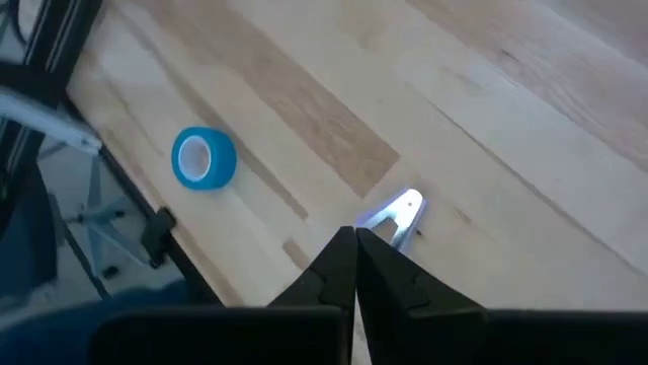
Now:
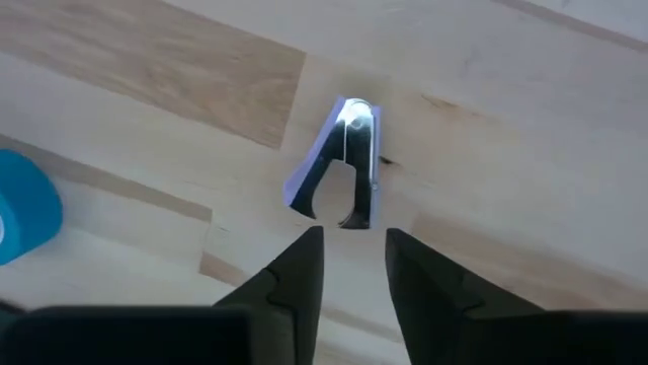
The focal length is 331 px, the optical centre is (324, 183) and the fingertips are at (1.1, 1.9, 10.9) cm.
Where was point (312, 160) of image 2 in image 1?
[377, 212]
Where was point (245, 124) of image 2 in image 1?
[352, 178]
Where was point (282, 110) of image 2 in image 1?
[375, 179]
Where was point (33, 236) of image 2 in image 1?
[216, 182]
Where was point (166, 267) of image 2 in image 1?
[266, 236]
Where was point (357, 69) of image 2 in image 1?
[423, 176]
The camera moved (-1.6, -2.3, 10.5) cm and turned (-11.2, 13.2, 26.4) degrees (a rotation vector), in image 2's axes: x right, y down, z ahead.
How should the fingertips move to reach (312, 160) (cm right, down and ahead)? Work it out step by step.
In image 1: (377, 212)
Lens distortion: small
Without the rotation = (377, 212) rotated by (11.2, -13.2, -26.4) degrees = (295, 140)
Disparity in y = 140 - 160 = -20 px
Pixels from centre = 140 - 183 = -43 px
Depth = (focal length * move down - pixels from centre * move ahead) / disparity = (331 * (-2.3) - (-43) * 10.5) / (-20) = (-761.3 - (-451.5)) / (-20) = -309.8 / (-20) = 15.5 cm
Right of the camera = (x - centre x) * depth / focal length = (312 - 324) * 15.5 / 331 = -0.6 cm
Down from the camera = (y - centre y) * depth / focal length = (160 - 183) * 15.5 / 331 = -1.1 cm
Offset = (right, down, depth) - fingertips = (-0.6, -1.1, 15.5) - (1.1, 1.9, 10.9) = (-1.7, -3.0, 4.6) cm
Would the fingertips close on that exact spot? no
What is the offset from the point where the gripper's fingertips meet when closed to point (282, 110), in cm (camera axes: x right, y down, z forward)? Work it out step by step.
In image 1: (375, 179)
Lens distortion: small
Without the rotation = (375, 179) rotated by (11.2, -13.2, -26.4) degrees = (279, 110)
Disparity in x = 279 - 282 = -3 px, too small to triangulate
Estimated depth ~ 15.1 cm
Right of the camera = (x - centre x) * depth / focal length = (282 - 324) * 15.1 / 331 = -1.9 cm
Down from the camera = (y - centre y) * depth / focal length = (110 - 183) * 15.1 / 331 = -3.3 cm
Offset = (right, down, depth) - fingertips = (-1.9, -3.3, 15.1) - (1.1, 1.9, 10.9) = (-3.0, -5.2, 4.2) cm
Would the fingertips close on that exact spot? no
